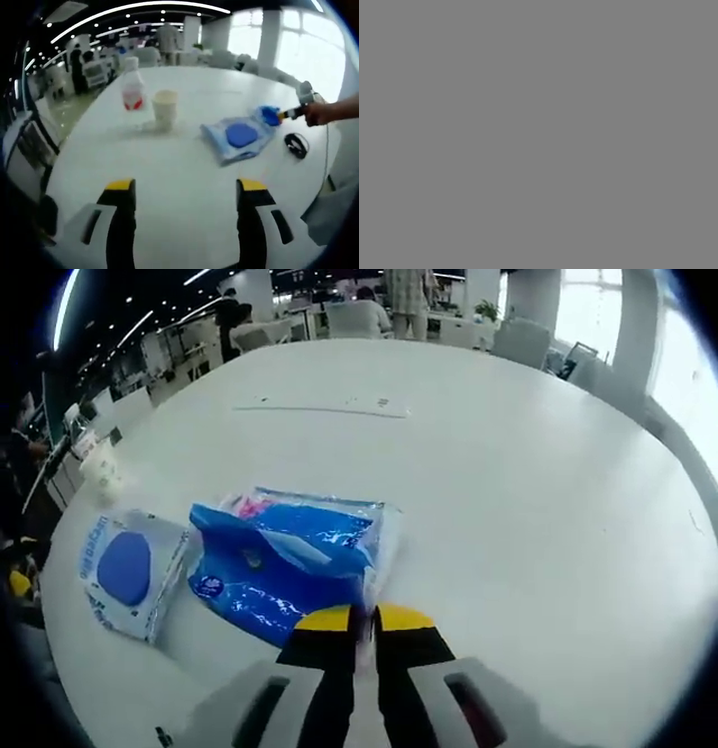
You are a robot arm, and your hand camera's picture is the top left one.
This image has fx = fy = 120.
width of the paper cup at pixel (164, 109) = 4.9 centimetres
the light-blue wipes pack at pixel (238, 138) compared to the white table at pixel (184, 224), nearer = the white table
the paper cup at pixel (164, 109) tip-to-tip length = 9.6 centimetres
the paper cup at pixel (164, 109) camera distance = 25.4 centimetres
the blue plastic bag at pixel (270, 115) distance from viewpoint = 32.9 centimetres
